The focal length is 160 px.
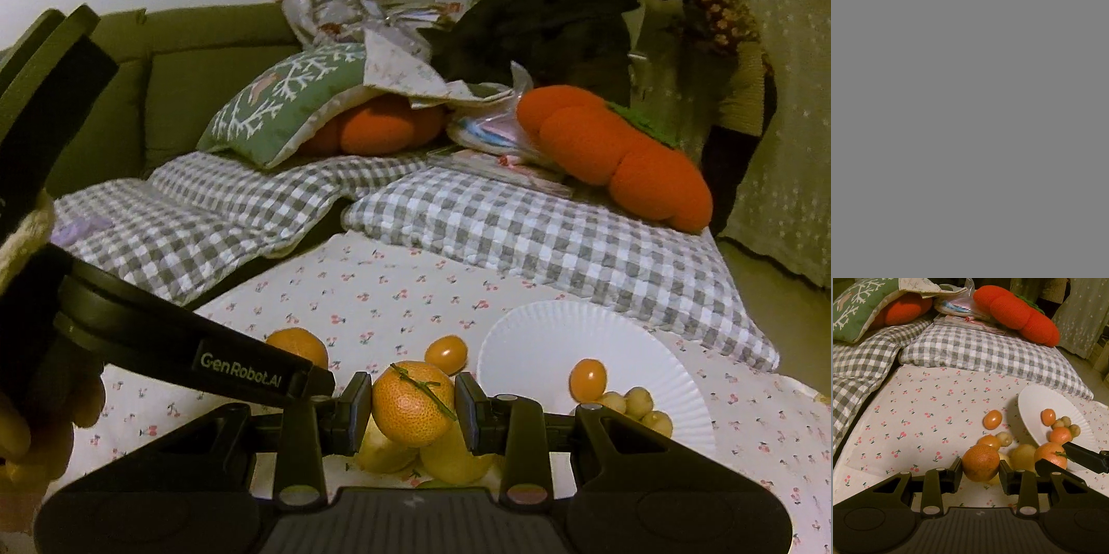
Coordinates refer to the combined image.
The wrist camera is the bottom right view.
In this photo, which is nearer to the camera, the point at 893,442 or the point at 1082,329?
the point at 893,442

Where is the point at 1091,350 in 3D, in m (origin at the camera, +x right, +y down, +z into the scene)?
(1.672, -0.967, 1.718)

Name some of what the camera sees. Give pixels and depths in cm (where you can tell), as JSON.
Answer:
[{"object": "cherry-print cloth", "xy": [923, 415], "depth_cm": 30.4}, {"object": "stemmed orange", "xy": [1050, 454], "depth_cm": 14.2}, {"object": "white paper plate", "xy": [1040, 400], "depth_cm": 33.6}, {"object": "mandarin", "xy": [1060, 434], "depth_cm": 26.9}, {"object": "green pillow", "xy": [851, 311]}]

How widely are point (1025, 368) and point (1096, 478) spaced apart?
332 millimetres

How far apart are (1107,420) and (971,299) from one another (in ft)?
2.158

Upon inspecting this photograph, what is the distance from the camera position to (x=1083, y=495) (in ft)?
0.185

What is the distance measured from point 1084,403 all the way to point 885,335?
2.042 ft

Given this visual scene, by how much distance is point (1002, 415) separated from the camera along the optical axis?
335 mm

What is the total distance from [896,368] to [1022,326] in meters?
0.396

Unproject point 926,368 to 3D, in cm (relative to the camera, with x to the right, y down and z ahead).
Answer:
(-11.3, -12.1, 39.9)

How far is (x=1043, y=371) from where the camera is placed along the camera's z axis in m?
0.425

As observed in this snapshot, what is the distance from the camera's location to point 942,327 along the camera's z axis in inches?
18.02

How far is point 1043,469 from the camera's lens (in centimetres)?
12.9

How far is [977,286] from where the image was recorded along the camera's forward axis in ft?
2.475

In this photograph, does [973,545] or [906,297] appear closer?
[973,545]

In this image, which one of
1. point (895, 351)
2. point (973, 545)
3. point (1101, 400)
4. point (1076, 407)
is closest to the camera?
point (973, 545)

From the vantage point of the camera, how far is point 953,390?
36.3 centimetres

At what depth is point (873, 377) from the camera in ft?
1.031
